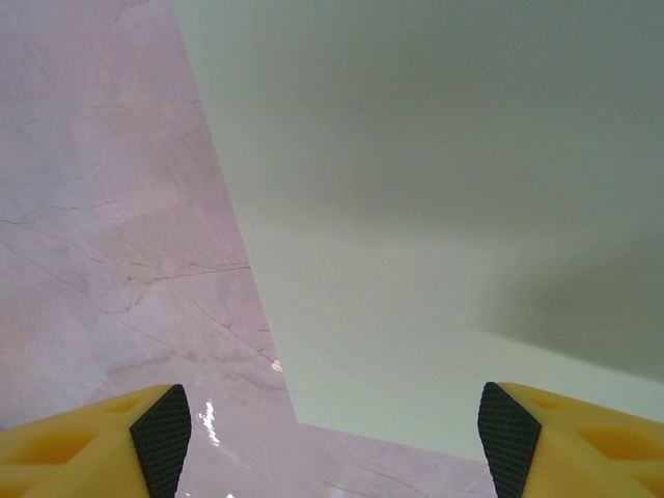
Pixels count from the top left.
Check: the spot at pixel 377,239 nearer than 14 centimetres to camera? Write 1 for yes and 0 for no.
1
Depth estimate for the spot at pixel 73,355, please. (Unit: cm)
It's 22.0 centimetres away.
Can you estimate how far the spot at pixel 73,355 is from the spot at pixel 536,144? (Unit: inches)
About 9.5 inches apart.
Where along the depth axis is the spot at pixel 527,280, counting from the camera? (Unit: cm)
About 9.6 centimetres.
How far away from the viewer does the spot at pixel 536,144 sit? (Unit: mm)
I'd estimate 84 millimetres.
